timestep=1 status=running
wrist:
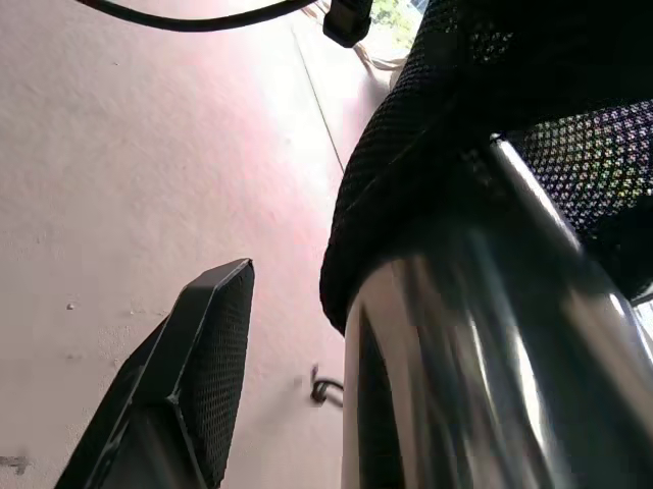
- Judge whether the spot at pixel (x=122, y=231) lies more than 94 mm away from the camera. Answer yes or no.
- yes
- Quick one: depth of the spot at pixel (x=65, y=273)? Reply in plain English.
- In camera coordinates, the spot at pixel (x=65, y=273) has a depth of 160 mm.
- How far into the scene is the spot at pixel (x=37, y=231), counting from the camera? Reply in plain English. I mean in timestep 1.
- From the look of it, the spot at pixel (x=37, y=231) is 162 mm from the camera.
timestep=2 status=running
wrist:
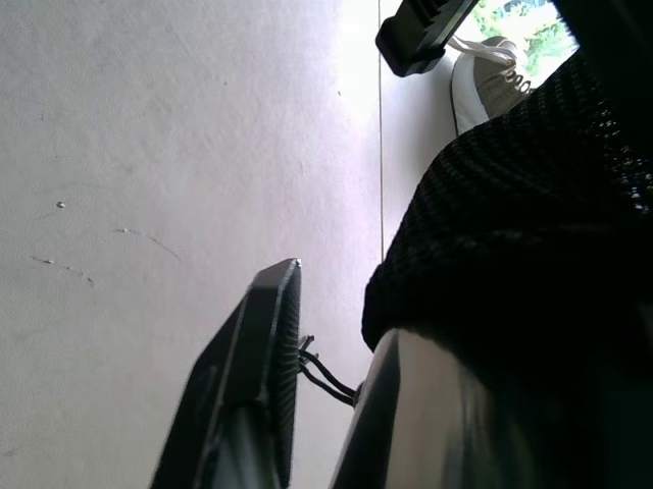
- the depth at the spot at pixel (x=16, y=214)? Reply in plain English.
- The distance from the camera to the spot at pixel (x=16, y=214) is 125 mm.
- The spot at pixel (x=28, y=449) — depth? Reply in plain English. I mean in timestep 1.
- The camera's distance to the spot at pixel (x=28, y=449) comes out to 125 mm.
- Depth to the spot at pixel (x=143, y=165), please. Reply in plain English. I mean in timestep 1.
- Looking through the camera, the spot at pixel (x=143, y=165) is about 215 mm away.
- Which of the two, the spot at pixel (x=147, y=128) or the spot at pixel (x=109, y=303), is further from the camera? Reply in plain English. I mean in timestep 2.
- From the camera's viewpoint, the farther of the spot at pixel (x=147, y=128) and the spot at pixel (x=109, y=303) is the spot at pixel (x=147, y=128).
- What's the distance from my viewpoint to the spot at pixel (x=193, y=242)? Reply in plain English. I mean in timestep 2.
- From where the picture was taken, the spot at pixel (x=193, y=242) is about 175 mm away.
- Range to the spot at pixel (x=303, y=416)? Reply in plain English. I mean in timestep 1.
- The camera is separated from the spot at pixel (x=303, y=416) by 193 mm.
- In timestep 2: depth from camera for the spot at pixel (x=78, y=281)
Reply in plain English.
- From the look of it, the spot at pixel (x=78, y=281) is 135 mm from the camera.
